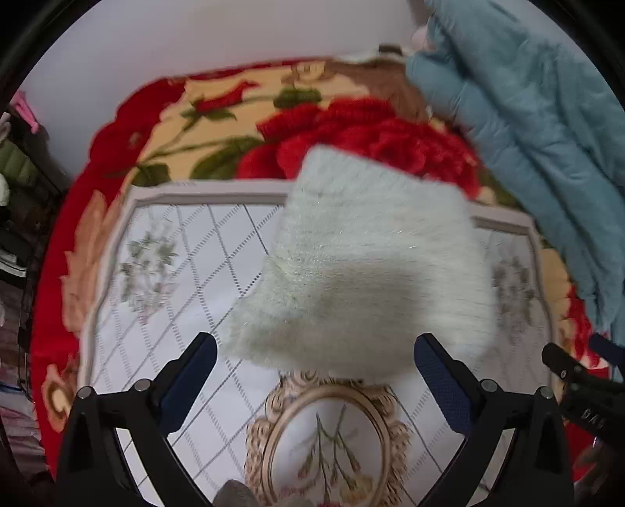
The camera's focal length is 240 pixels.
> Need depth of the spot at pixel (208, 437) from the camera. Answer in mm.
Around 210 mm
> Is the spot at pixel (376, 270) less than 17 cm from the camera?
No
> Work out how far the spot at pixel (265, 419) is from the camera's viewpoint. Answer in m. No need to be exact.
Around 0.22 m
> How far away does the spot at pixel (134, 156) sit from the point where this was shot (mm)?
Around 414 mm
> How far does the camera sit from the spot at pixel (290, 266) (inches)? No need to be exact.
Around 12 in
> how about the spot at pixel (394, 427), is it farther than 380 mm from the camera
No
